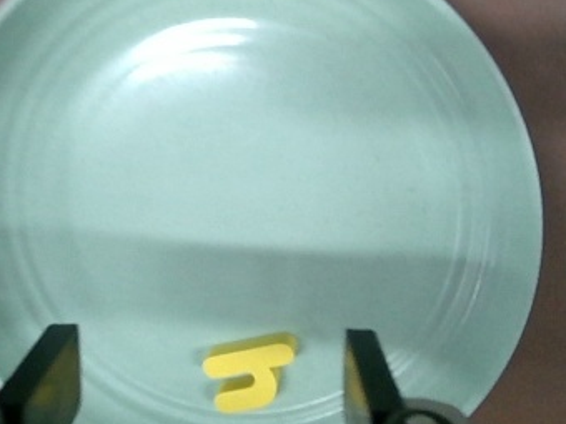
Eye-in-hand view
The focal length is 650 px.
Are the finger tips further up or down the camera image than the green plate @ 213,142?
down
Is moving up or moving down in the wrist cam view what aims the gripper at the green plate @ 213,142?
up
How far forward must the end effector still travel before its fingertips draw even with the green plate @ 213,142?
6.6 centimetres
